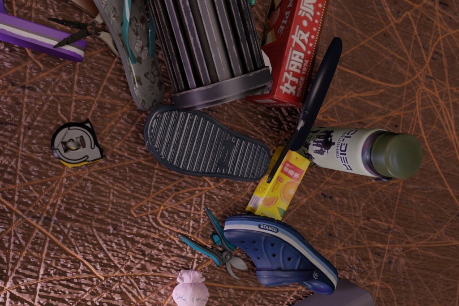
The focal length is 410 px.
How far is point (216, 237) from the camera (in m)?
0.72
